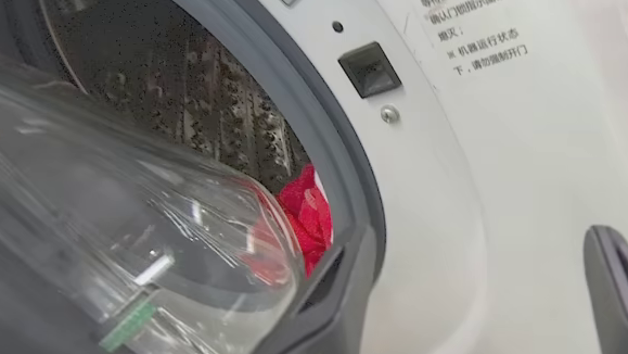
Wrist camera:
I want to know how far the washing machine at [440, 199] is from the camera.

27 cm.

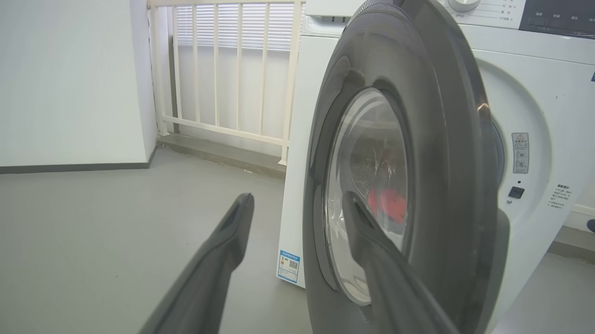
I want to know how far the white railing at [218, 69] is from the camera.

164 cm.

